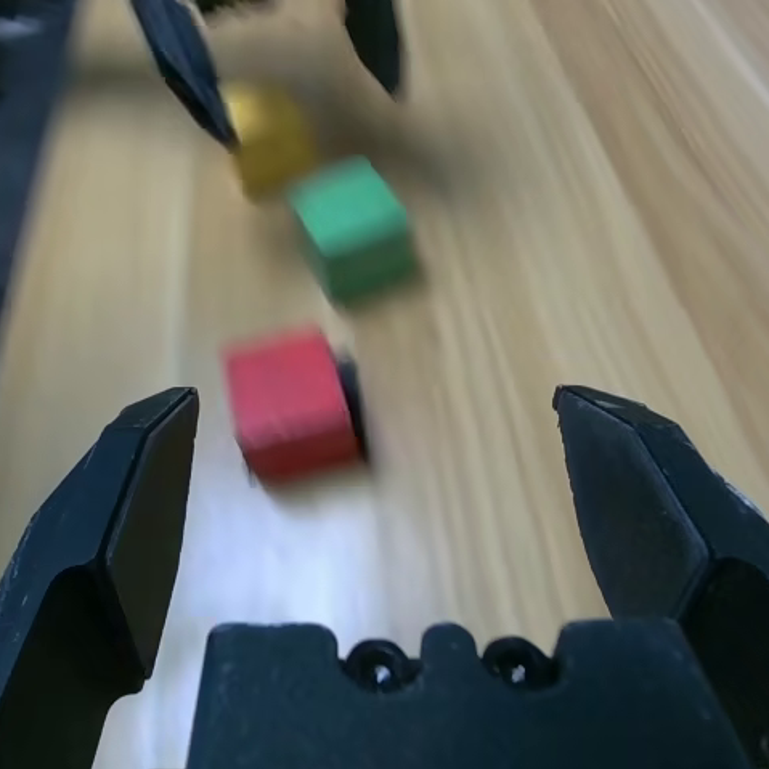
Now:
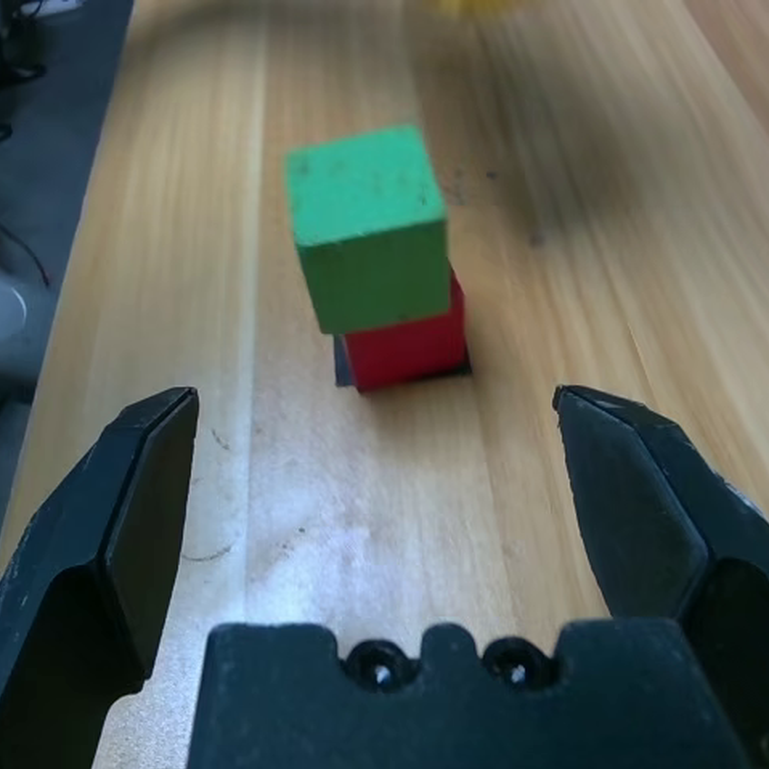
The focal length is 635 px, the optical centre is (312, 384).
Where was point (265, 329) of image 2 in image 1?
hidden
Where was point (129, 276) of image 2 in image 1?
[52, 369]
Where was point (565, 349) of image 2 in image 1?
[452, 433]
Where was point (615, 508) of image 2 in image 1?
on the gripper
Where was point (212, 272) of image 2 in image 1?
[131, 362]
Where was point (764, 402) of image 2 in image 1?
hidden
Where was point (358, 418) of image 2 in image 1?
[265, 507]
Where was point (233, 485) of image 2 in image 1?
hidden
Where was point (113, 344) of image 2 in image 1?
[38, 439]
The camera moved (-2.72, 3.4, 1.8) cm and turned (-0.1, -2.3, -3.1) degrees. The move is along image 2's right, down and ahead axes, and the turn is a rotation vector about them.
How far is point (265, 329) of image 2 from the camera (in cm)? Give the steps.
Same point in image 1: hidden, so can't triangulate
Estimated depth ≈ 25.3 cm
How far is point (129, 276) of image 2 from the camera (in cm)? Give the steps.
Same point in image 1: (52, 369)
Lens distortion: small
Corrected for the turn = (52, 369) rotated by (0.1, 2.3, 3.1) degrees = (82, 355)
Parallax in y = 355 - 276 = 79 px
Pixels from centre = 355 - 384 = -29 px
Depth = (focal length * move down - pixels from centre * move ahead) / parallax = (635 * 3.4 - (-29) * 1.8) / 79 = (2159 - (-52.2)) / 79 = 2211.2 / 79 = 28.0 cm
